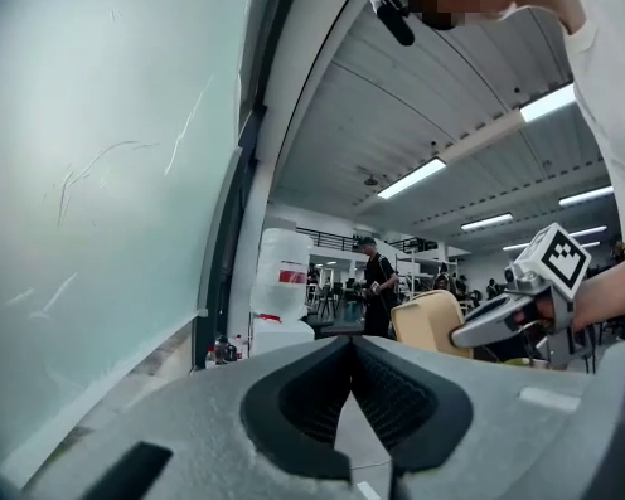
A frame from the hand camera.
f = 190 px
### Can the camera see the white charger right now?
No.

